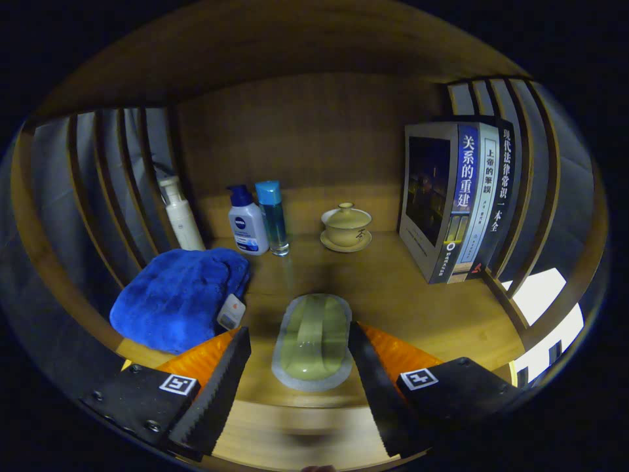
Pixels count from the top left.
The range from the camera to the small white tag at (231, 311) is 9.2 inches.
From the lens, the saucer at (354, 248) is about 14.1 inches away.
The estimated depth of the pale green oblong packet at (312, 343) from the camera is 6.2 inches.
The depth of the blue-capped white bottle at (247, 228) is 13.9 inches.
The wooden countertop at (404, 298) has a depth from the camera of 10.3 inches.
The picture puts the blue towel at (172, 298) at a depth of 7.9 inches.
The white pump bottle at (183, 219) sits 13.1 inches from the camera.
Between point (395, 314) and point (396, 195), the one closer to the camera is point (395, 314).
